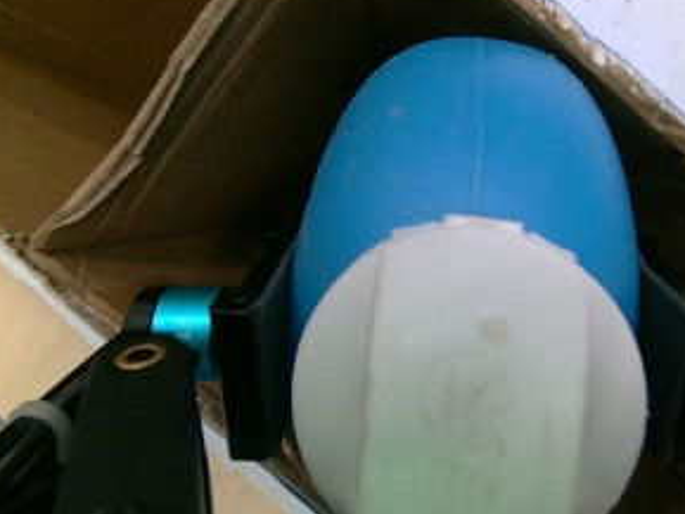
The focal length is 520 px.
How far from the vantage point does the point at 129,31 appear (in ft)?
0.751

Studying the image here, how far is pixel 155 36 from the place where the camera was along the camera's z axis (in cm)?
24.4

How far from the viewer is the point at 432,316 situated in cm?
6.0

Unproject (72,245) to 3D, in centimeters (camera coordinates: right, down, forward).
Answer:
(-5.4, -0.2, 11.0)

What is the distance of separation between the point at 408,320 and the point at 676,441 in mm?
54

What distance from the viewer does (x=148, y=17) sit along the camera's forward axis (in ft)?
0.761

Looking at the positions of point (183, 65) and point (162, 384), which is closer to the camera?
point (162, 384)

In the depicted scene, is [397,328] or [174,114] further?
[174,114]

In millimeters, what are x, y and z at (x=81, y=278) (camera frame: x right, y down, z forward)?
(-51, 4, 108)

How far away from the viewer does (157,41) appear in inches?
9.73

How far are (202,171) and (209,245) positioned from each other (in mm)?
41

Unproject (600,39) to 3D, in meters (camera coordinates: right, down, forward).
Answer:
(0.122, -0.103, 0.228)

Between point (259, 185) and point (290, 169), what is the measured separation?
0.070 feet

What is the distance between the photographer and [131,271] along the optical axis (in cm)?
12.5

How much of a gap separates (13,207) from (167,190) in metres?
0.030

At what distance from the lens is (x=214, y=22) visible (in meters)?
0.096

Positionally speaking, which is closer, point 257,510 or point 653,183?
point 653,183

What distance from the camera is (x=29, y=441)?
0.070 m

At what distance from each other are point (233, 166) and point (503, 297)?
11.3 centimetres

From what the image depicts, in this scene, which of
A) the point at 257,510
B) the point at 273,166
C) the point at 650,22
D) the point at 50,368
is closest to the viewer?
the point at 273,166

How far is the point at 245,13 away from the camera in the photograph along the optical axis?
0.333ft

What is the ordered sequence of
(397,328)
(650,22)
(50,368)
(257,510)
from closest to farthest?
(397,328) → (650,22) → (257,510) → (50,368)
